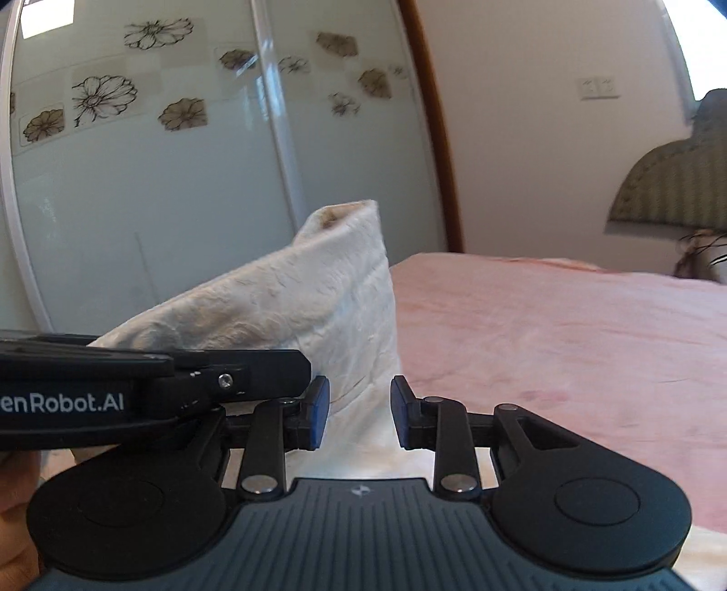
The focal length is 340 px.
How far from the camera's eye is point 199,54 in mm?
674

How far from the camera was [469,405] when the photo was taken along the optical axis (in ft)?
1.080

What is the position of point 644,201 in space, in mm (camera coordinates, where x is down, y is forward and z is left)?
(-382, 882, -1035)

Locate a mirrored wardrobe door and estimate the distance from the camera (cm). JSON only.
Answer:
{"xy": [159, 182], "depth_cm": 68.8}

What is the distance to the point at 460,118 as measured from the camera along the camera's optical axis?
4.413 ft

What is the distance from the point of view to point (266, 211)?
35.94 inches

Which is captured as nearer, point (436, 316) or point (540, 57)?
point (436, 316)

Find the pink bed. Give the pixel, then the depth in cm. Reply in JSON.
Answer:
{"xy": [568, 328], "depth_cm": 41.4}

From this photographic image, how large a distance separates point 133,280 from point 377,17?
1437 mm

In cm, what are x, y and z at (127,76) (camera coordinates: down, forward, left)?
(-57.6, 55.2, 59.1)

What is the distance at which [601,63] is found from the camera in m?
0.795

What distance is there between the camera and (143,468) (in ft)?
0.177

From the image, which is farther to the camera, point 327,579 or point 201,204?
point 201,204

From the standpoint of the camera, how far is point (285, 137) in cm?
91.6

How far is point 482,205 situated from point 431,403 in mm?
1542

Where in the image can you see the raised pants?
(318,309)

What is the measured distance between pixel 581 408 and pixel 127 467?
359 millimetres

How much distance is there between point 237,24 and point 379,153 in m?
0.730

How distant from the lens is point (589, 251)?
45.67 inches

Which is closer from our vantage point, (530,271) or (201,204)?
(530,271)
